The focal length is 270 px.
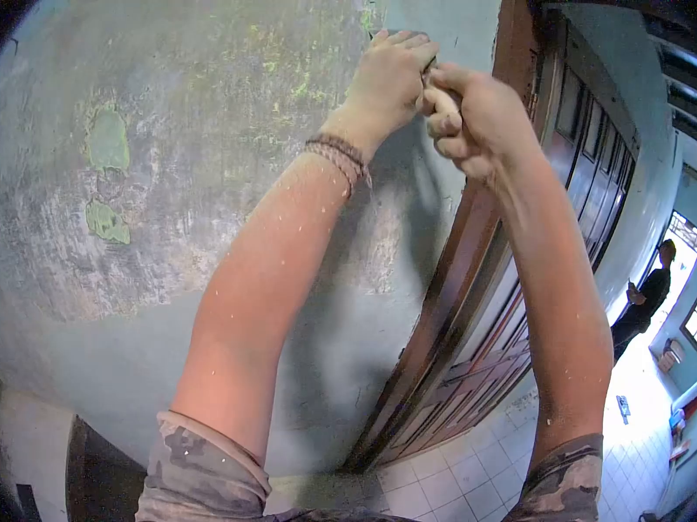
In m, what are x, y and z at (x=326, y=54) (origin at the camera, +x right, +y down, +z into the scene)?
(-0.026, -0.238, 0.239)

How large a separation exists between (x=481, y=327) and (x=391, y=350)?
8.39 inches

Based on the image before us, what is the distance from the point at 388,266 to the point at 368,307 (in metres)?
0.09

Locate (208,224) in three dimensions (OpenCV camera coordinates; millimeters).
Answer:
(-180, -47, 308)

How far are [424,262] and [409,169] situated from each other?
16.8 centimetres

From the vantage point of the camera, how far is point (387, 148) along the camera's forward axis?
0.33m

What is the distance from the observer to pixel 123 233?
266 mm

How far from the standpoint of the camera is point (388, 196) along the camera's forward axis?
364 millimetres

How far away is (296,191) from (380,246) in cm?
23.3

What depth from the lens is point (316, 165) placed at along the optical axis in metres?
0.19

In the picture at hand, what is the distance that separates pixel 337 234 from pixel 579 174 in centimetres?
52.7

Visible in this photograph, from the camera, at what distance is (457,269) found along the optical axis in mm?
462

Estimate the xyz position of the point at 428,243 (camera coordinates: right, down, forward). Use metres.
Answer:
(0.129, -0.029, 0.423)

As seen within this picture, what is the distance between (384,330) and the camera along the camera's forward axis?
1.692 feet

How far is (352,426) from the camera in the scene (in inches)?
29.30

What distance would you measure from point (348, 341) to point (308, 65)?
0.47 m

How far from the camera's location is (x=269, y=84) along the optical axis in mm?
244

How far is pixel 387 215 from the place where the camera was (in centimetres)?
37.8
